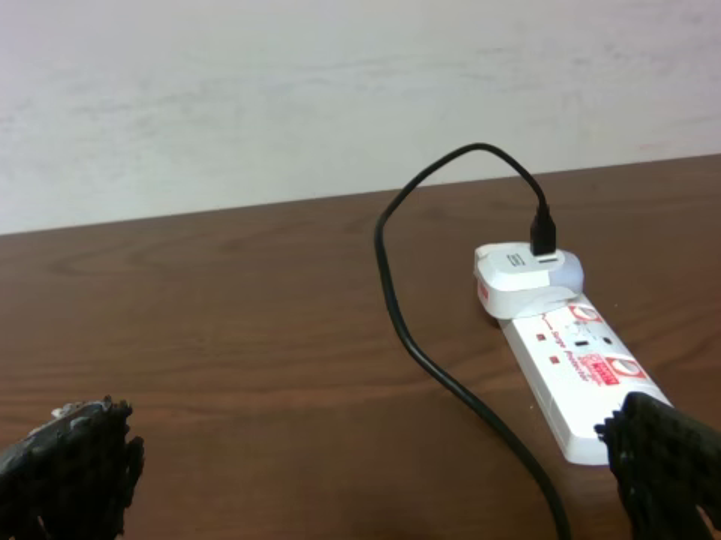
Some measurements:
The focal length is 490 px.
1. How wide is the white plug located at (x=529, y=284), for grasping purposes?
Roughly 0.071 metres.
